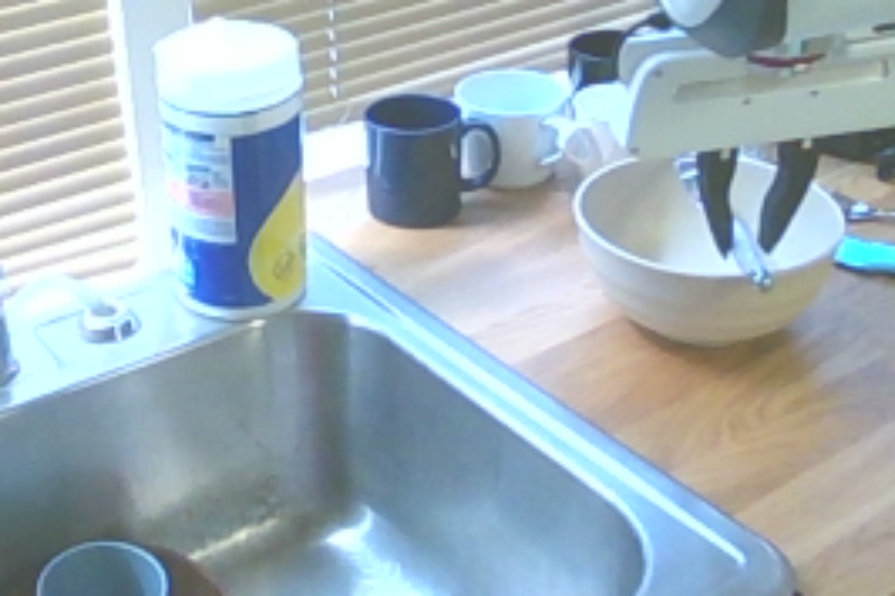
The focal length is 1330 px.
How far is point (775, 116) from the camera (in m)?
0.841
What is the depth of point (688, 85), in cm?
82.5
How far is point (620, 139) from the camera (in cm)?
83.9
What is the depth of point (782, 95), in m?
0.834
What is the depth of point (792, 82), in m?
0.833
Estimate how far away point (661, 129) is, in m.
0.836
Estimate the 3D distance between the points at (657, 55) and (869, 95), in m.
0.147
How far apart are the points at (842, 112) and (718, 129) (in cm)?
8.1
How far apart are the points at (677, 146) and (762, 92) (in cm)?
6.1
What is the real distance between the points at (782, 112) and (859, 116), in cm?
5.3
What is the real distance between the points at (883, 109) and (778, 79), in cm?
7.7
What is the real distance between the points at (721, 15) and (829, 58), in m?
0.209
